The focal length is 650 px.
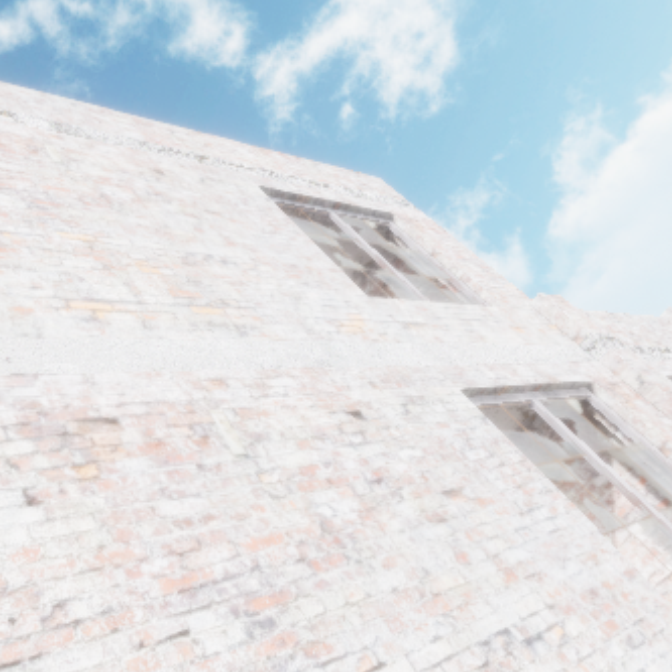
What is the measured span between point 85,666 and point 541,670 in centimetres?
238

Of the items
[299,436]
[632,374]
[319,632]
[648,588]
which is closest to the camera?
[319,632]

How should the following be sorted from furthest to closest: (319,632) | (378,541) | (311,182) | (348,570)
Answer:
(311,182) → (378,541) → (348,570) → (319,632)

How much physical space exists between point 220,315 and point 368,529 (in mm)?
1908

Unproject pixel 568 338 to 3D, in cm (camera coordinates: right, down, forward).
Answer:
(277, 0, 867)

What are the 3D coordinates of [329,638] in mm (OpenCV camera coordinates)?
(-52, 1359, 3015)

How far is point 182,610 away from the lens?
2.70 meters

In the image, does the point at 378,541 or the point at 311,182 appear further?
the point at 311,182

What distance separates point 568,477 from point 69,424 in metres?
6.73

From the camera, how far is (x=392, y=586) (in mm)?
3501

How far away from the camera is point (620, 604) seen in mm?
4488

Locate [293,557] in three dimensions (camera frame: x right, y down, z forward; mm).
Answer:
(-233, 1098, 3274)

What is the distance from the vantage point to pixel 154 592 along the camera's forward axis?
8.81ft

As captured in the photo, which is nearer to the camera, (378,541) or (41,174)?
(378,541)

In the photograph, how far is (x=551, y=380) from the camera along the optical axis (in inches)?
282

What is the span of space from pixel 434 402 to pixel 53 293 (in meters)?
3.08

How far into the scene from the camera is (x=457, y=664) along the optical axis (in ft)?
10.9

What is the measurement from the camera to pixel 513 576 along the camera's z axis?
13.5 feet

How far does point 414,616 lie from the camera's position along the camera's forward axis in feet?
11.2

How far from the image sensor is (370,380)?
5168mm

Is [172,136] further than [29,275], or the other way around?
[172,136]

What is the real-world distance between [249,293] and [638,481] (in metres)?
5.11

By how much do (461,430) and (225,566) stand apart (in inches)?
106
